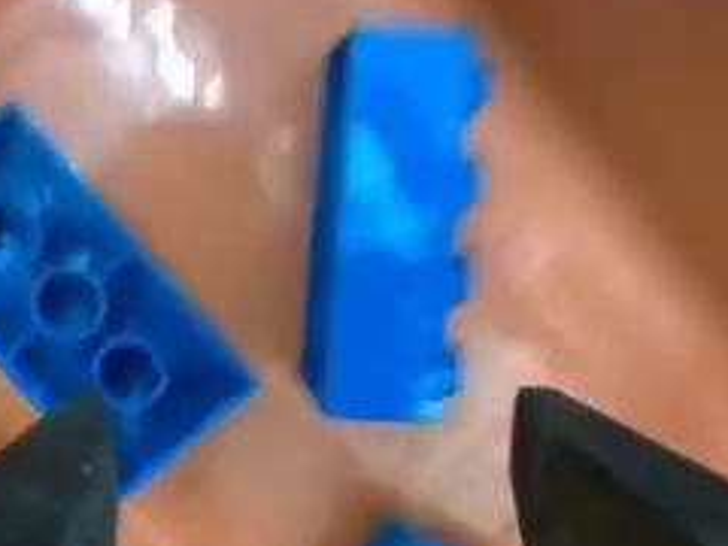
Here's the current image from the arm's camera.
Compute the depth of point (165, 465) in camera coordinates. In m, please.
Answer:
0.168
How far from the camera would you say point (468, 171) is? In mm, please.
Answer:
164
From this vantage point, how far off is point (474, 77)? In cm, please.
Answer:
16.5
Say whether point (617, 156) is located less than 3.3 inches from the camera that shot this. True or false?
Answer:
False
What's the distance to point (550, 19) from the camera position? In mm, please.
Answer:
168
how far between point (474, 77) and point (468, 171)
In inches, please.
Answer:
0.6
